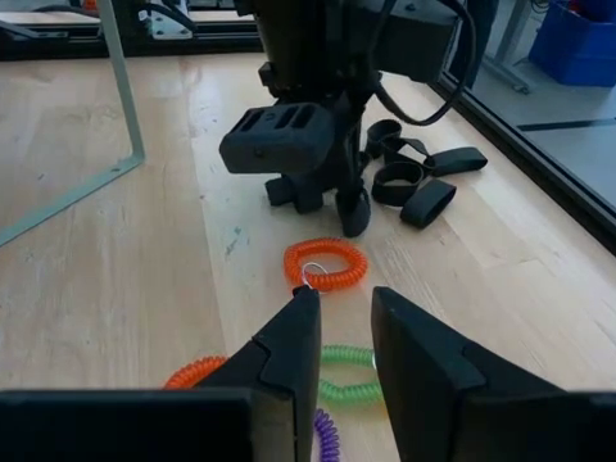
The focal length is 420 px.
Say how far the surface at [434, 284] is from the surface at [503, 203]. approx. 12.4 cm
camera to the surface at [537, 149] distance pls approx. 39.0 cm
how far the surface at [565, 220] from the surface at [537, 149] approx. 8.1 cm
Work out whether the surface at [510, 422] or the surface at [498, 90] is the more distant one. the surface at [498, 90]
